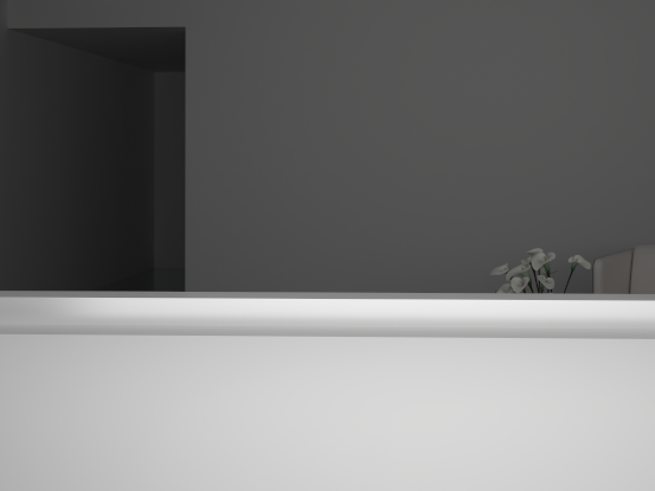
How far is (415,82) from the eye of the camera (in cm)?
782

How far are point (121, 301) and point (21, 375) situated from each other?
52 centimetres

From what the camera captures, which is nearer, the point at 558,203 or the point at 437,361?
the point at 437,361

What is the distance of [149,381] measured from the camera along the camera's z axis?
2655mm

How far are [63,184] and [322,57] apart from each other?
2.91m

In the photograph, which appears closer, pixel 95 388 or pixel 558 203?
pixel 95 388

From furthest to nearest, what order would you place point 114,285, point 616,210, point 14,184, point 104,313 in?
point 114,285, point 14,184, point 616,210, point 104,313

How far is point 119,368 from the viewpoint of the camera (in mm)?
2661

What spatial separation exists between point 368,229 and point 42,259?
9.56 feet

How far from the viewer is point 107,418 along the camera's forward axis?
2675 millimetres

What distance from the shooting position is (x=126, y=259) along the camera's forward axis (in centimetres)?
1125

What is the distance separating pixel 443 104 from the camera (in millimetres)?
7806

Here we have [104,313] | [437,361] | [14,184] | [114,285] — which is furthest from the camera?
[114,285]

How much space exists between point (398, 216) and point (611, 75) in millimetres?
1927

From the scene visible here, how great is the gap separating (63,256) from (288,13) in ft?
10.4

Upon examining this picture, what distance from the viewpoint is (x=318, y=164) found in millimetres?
7960

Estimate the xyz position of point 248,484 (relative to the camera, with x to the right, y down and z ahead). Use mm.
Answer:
(-192, 582, 2645)

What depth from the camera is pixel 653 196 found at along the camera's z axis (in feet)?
25.2

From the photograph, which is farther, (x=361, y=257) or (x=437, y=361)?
(x=361, y=257)

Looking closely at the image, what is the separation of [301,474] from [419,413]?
0.33 meters

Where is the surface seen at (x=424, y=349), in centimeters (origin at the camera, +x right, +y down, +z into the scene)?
(24, 25, 257)

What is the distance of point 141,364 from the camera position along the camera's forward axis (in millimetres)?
2654

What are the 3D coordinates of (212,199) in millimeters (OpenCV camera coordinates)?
(-879, -354, 8078)
